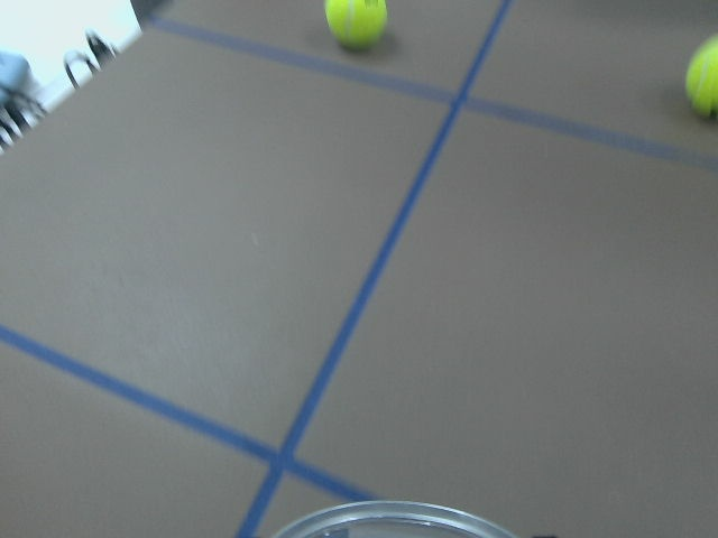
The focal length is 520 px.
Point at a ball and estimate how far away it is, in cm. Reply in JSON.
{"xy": [357, 21], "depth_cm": 54.7}
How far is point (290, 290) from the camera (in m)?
0.414
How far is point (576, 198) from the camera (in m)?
0.449
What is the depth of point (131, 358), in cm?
38.8
